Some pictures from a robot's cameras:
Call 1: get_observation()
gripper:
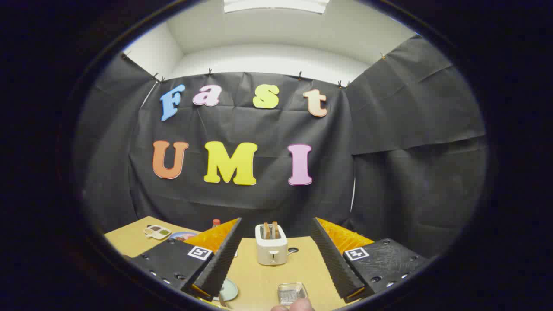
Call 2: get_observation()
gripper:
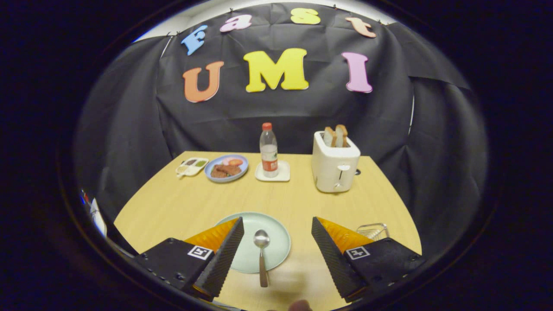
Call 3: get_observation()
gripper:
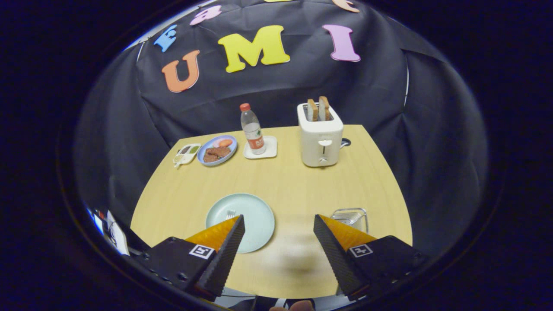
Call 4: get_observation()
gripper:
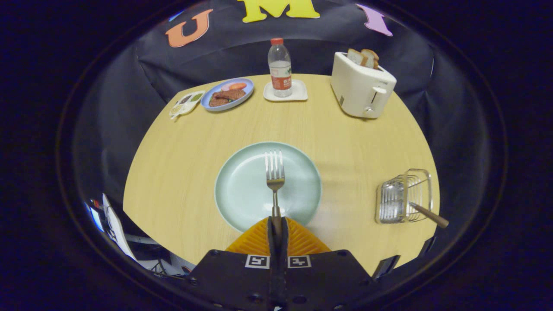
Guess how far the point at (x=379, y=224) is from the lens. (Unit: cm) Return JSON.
{"result_cm": 20.3}

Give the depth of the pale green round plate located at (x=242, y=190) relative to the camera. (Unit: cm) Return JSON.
{"result_cm": 26.9}

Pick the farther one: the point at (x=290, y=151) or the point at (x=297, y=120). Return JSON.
{"result": "point at (x=297, y=120)"}

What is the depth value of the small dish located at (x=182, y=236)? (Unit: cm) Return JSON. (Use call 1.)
{"result_cm": 50.3}

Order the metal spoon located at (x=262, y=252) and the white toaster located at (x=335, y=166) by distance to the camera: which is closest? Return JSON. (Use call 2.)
{"result": "metal spoon"}

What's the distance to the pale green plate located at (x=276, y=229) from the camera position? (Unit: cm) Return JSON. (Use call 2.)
{"result_cm": 31.3}

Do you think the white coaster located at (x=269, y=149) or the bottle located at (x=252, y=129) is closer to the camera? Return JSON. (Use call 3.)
{"result": "bottle"}

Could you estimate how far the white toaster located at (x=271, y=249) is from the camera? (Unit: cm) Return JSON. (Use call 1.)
{"result_cm": 40.7}

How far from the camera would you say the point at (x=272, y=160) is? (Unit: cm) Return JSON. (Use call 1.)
{"result_cm": 90.8}

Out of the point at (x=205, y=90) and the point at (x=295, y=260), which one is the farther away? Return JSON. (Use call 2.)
{"result": "point at (x=205, y=90)"}

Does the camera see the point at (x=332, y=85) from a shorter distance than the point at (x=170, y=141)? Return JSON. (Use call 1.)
{"result": false}

